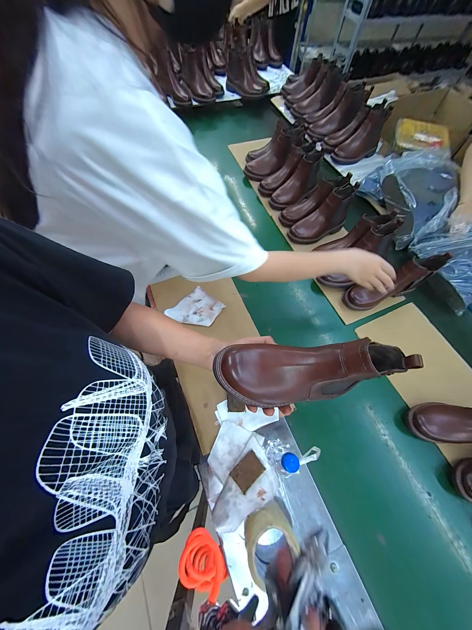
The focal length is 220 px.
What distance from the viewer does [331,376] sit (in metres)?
0.299

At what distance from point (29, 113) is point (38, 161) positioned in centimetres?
5.6

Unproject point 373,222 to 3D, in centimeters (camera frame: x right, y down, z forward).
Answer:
(42.0, -28.4, 65.9)

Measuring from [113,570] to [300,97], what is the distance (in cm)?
169.1

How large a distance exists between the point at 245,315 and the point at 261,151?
74.8cm

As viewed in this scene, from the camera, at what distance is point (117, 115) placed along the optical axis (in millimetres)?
270

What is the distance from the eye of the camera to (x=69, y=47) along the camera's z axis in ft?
0.828

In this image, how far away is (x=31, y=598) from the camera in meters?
0.141

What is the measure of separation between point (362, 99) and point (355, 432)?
51.70 inches

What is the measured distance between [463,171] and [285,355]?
1033mm

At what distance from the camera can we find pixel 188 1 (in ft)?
0.845

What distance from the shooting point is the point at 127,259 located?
0.489 m

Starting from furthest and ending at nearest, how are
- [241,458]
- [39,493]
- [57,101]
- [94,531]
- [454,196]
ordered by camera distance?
[454,196], [241,458], [57,101], [94,531], [39,493]

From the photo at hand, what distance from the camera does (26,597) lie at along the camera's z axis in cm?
14.0

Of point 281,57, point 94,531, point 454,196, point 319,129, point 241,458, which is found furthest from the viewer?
point 281,57

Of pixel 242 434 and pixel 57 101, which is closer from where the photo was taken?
pixel 57 101

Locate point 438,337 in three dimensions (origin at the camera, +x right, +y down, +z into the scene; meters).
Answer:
(0.623, 0.070, 0.660)

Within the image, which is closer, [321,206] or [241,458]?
[241,458]

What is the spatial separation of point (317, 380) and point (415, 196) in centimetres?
86.2

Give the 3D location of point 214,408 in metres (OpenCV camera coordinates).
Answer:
(-0.053, 0.233, 0.534)

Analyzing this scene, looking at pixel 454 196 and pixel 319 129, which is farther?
pixel 319 129

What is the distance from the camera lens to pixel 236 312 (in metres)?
0.661

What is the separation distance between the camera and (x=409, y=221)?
780mm
